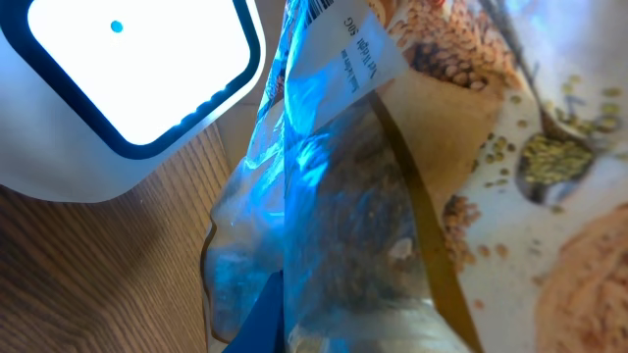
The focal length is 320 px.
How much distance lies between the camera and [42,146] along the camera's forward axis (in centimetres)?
10.9

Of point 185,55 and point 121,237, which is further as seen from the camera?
point 121,237

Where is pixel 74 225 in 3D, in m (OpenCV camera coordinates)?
(-0.131, 0.027, 0.174)

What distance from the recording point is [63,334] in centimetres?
17.7

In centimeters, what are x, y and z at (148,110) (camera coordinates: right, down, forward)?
(-6.5, -2.6, 12.8)

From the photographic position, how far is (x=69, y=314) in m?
0.178

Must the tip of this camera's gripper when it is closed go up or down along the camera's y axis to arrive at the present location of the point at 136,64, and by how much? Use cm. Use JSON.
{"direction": "up", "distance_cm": 7.6}

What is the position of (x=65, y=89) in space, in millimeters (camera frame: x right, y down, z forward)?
(-81, -28, 104)

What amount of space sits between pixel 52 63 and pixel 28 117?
1.9cm

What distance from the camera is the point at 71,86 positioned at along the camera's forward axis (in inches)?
4.11

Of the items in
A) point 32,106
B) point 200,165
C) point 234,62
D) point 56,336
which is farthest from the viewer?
point 200,165

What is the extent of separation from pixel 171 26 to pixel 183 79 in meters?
0.021

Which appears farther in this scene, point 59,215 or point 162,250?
point 162,250

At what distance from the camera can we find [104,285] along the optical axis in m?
0.195

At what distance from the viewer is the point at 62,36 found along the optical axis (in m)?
0.098

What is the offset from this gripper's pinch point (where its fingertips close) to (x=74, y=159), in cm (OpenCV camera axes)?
(-8.6, -4.1, 2.0)

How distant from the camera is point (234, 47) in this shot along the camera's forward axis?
0.147 m

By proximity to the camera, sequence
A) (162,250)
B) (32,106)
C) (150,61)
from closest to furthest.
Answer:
(32,106), (150,61), (162,250)

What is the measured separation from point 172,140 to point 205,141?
121mm

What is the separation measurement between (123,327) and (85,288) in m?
0.044

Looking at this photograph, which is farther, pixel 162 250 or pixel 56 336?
pixel 162 250

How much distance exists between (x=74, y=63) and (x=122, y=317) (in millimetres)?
176

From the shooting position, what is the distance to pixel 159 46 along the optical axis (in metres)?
0.122

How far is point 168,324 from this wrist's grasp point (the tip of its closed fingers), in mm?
207

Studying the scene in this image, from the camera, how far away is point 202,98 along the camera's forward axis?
0.476 feet

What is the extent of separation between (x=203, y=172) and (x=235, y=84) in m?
0.125
